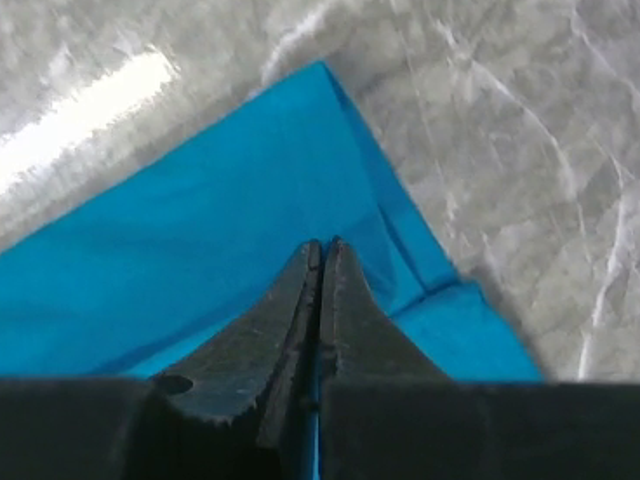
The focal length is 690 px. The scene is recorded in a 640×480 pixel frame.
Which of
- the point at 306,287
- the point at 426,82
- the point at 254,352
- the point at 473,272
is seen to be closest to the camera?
the point at 254,352

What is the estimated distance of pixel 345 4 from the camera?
23.9 cm

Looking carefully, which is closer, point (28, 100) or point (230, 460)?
point (230, 460)

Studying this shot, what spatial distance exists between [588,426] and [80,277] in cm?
26.6

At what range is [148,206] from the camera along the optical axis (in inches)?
10.46

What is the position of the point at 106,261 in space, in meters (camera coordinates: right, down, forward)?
(-0.083, 0.008, 0.274)

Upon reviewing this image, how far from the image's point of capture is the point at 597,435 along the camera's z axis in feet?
0.11

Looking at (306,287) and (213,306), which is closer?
(306,287)

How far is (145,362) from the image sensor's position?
0.29 metres

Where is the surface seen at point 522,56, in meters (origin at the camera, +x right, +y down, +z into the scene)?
(0.074, -0.067, 0.241)

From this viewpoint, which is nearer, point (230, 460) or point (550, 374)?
point (230, 460)

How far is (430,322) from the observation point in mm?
272

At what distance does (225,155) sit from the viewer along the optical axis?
0.26 meters

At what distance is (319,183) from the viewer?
0.849 feet

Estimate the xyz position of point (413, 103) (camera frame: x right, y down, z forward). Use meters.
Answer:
(0.034, -0.051, 0.248)

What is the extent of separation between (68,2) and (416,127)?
0.14 m

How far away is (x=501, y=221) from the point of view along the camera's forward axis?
261 millimetres

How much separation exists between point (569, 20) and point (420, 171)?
0.253 ft

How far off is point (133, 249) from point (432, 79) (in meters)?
0.13

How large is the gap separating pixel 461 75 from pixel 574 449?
0.746 feet

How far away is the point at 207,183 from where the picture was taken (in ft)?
0.86

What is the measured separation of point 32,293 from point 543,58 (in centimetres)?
21.8

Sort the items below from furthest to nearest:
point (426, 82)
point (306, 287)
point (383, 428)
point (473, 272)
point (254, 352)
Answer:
point (473, 272), point (426, 82), point (306, 287), point (254, 352), point (383, 428)
